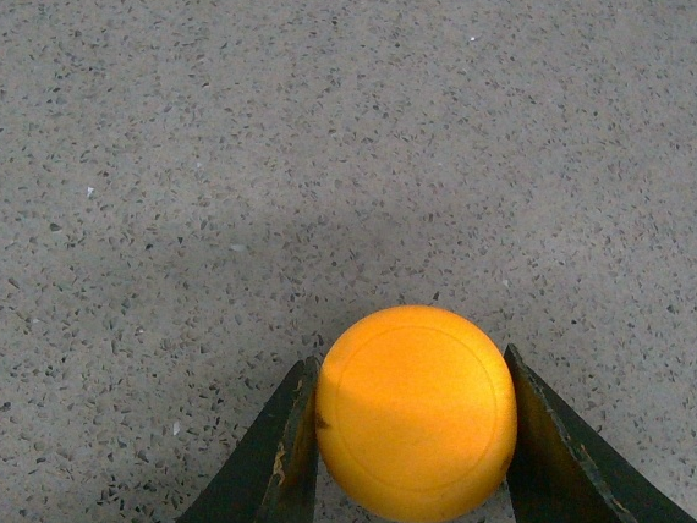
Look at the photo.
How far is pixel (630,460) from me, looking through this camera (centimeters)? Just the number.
16.1

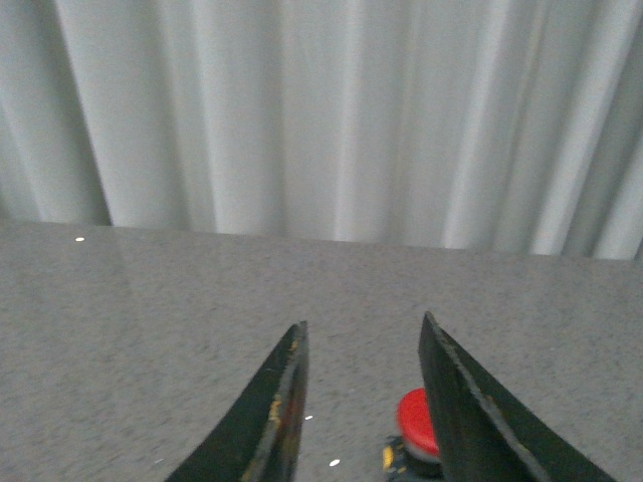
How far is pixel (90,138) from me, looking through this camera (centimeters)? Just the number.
50.3

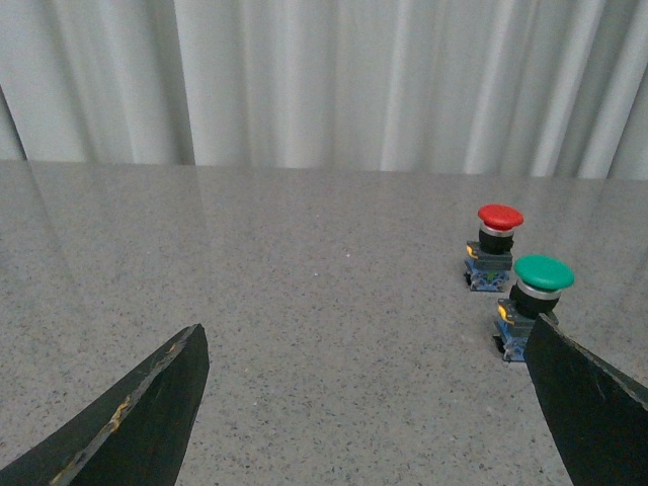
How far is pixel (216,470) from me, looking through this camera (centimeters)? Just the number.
22.4

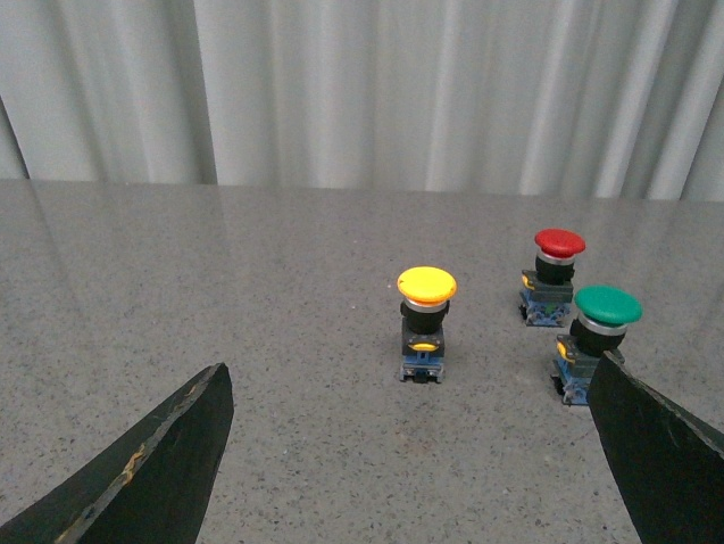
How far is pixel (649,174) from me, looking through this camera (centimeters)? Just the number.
67.9

